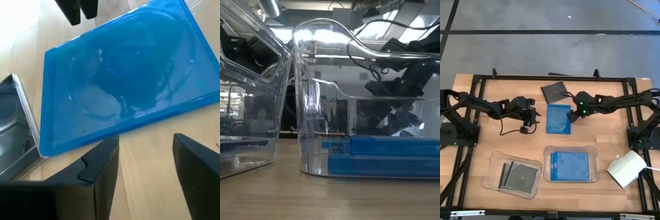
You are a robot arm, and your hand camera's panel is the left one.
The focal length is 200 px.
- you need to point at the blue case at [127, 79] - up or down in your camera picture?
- up
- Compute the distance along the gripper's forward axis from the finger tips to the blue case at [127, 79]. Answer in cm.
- 9.5 cm
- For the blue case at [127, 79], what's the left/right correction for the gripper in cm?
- left 0.9 cm
